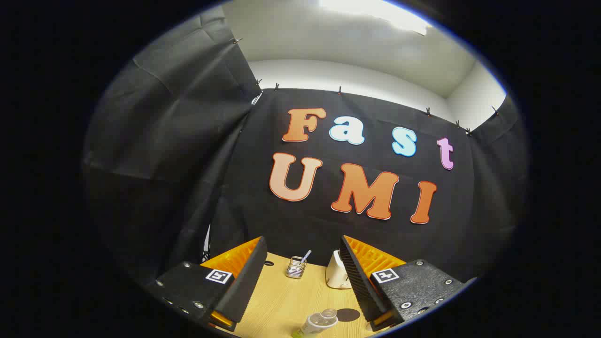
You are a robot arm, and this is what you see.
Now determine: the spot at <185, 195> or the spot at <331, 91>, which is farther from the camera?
The spot at <331, 91>.
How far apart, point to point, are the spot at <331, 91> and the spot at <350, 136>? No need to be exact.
20 in.
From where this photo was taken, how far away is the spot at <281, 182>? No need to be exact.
33 in.
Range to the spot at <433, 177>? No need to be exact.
28 in.
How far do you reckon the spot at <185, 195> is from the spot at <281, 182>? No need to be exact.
22 in.
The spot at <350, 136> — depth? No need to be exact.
34 in.
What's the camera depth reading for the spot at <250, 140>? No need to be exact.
38 in.
